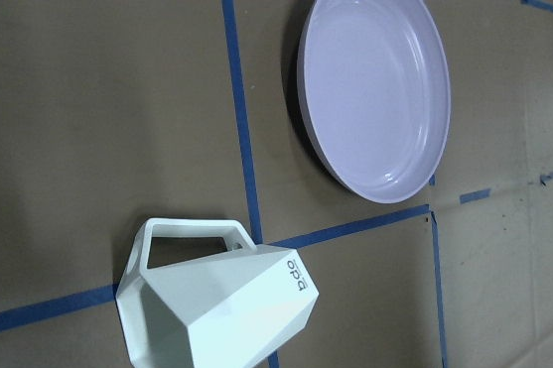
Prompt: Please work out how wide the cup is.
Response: Approximately 109 millimetres.

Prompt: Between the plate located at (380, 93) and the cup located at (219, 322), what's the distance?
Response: Approximately 285 millimetres.

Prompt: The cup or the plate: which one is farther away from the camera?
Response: The plate.

